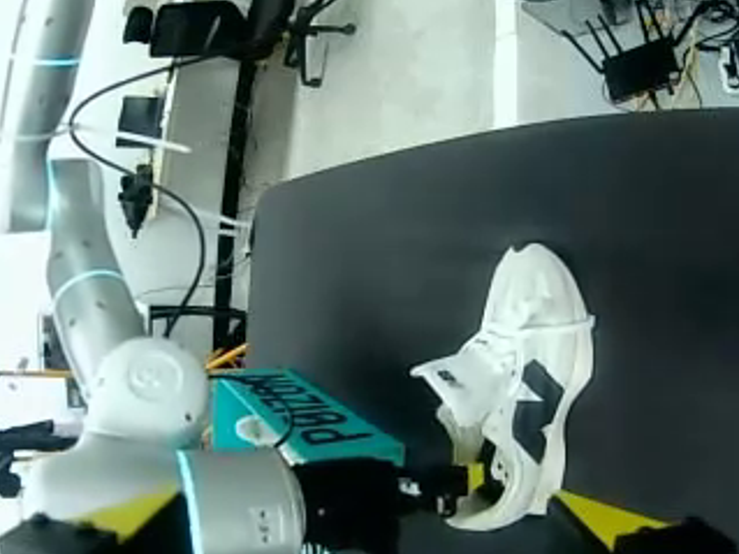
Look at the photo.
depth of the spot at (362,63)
About 222.5 centimetres
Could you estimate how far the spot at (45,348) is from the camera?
About 250.6 centimetres
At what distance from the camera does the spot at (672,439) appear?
About 35.7 centimetres
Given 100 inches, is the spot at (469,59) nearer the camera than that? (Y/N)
Y
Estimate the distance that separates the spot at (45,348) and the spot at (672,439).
About 313.9 centimetres
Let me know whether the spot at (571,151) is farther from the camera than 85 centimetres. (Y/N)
N
